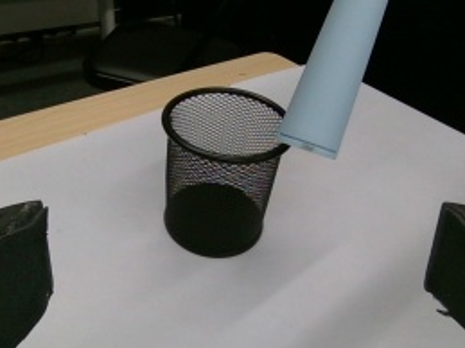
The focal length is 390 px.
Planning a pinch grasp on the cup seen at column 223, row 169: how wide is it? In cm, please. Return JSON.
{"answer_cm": 7.8}

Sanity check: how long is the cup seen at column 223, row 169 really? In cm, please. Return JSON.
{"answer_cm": 12.7}

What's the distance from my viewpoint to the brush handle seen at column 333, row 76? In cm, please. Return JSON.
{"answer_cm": 17.0}

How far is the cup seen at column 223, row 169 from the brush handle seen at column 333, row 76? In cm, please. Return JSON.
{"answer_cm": 9.2}

